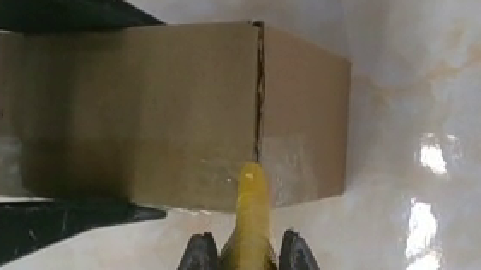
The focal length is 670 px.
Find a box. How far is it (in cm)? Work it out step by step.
Pixel: (151, 115)
Opposite edges: (169, 26), (169, 207)
Size in the image = 207 − 26 = 181 px
Real size ≈ 5.9 cm
Depth = focal length × real size / size in the image = 670 × 5.9 / 181 = 21.8 cm
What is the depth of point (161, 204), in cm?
22.1
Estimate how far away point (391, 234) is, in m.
0.30
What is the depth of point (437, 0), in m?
0.29
